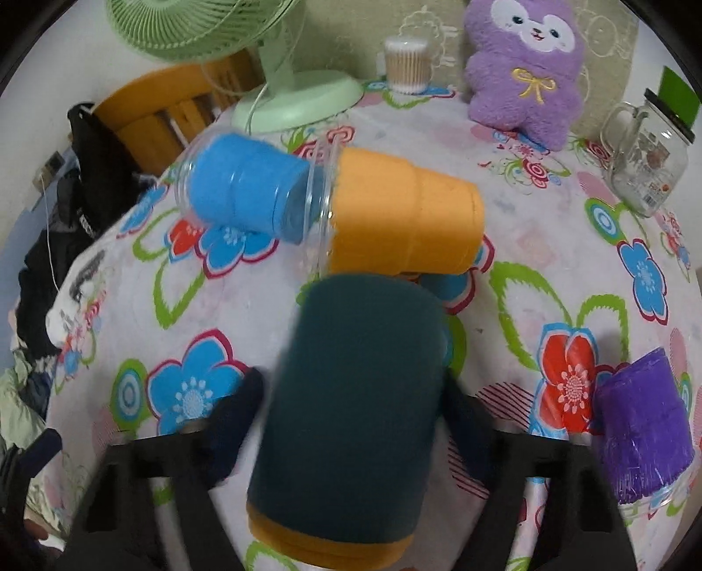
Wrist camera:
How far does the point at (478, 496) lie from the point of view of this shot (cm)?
Depth: 9.9 centimetres.
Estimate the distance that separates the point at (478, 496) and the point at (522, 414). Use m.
It's about 0.049 metres.
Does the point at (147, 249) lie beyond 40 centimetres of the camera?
nope
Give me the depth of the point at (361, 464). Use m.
Somewhere near 0.071 metres.
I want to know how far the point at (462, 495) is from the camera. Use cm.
Around 10.1 centimetres.
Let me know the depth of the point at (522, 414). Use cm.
The depth is 11.3 centimetres.
